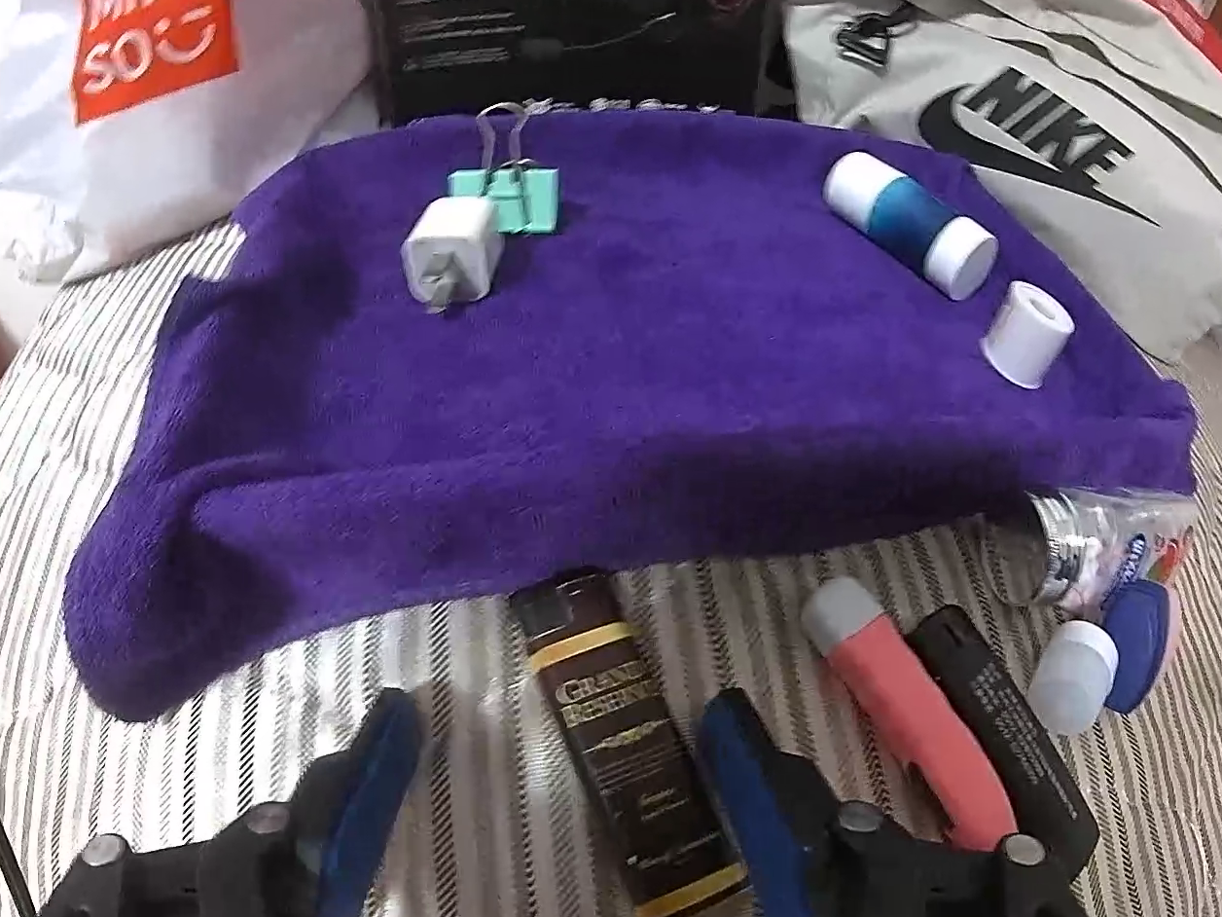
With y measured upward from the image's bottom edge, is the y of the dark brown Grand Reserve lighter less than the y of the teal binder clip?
yes
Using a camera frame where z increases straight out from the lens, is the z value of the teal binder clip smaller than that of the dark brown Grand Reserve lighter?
no
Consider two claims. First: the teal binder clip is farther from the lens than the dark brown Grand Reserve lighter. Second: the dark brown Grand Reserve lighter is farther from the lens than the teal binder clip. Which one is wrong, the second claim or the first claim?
the second claim
